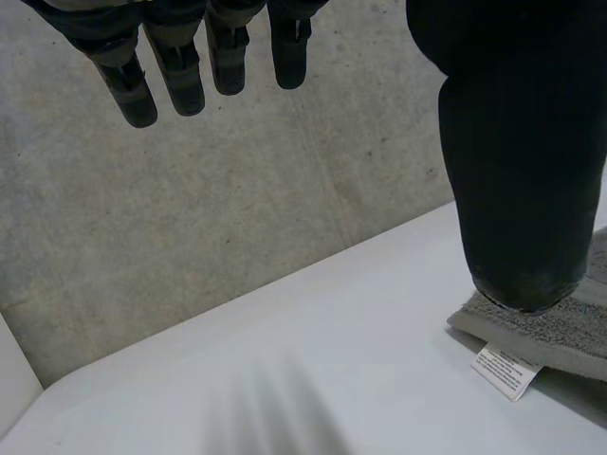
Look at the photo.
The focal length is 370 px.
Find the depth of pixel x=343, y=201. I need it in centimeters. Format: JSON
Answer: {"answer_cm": 70.5}
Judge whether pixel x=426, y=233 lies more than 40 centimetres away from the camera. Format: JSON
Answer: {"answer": true}
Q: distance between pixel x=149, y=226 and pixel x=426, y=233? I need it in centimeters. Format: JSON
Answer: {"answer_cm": 46.8}
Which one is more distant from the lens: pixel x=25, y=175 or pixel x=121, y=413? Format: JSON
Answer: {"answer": "pixel x=25, y=175"}
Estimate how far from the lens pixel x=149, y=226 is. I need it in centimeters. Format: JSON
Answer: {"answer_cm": 62.0}
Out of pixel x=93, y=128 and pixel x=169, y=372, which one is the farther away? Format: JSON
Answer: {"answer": "pixel x=93, y=128"}
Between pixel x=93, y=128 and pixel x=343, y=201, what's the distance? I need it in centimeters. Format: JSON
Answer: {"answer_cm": 43.9}
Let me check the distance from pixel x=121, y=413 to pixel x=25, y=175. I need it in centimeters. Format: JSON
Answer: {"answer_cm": 39.4}
